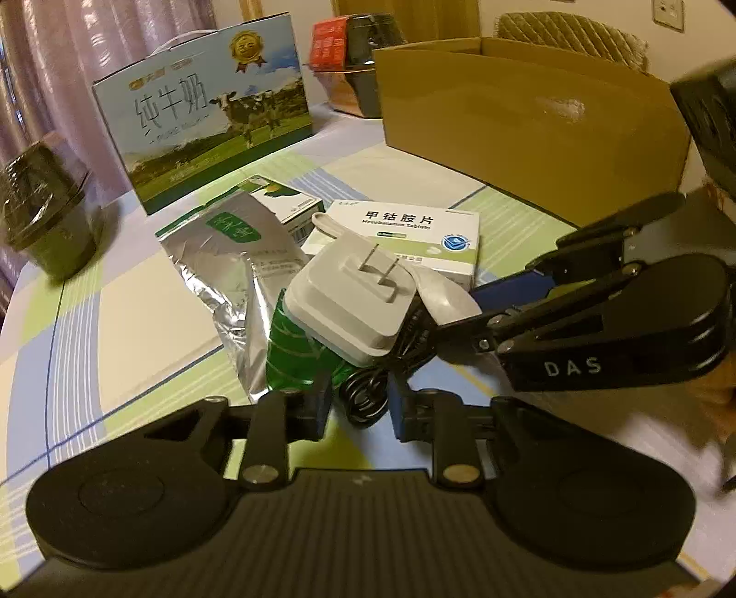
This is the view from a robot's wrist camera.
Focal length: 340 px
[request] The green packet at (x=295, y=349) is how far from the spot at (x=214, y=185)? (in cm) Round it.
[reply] 33 cm
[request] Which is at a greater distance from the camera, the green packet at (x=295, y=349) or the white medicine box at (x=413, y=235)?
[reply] The white medicine box
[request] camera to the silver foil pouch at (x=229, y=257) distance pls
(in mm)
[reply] 192 mm
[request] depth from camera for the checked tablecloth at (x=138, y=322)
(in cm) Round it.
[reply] 25 cm
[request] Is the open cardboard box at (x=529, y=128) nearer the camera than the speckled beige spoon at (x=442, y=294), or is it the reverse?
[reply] The speckled beige spoon
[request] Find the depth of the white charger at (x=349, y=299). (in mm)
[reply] 169 mm
